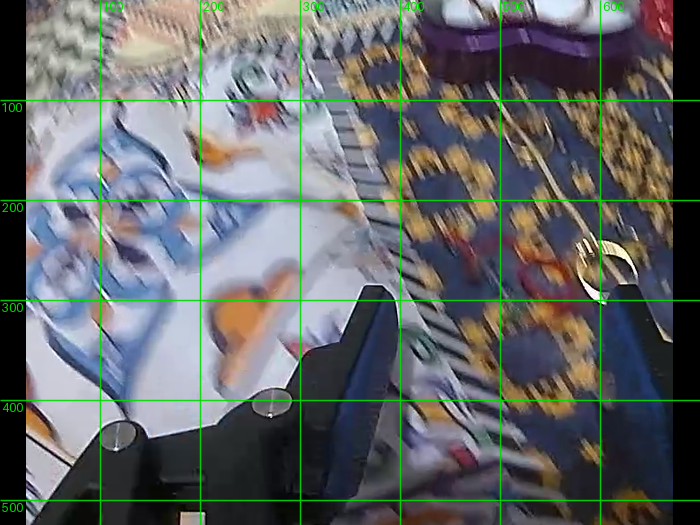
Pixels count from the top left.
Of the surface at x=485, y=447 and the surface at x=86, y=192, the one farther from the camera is the surface at x=86, y=192.
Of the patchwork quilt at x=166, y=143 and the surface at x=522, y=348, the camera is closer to the surface at x=522, y=348.
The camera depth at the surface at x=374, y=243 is 179 millimeters.
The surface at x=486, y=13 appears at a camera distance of 214 millimeters.
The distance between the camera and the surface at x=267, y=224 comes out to 177 millimeters.
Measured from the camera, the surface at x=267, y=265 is 163 millimeters away.
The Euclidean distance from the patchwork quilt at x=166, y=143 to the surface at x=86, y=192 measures 42 millimeters.
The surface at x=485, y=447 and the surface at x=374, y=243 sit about 78 millimeters from each other.
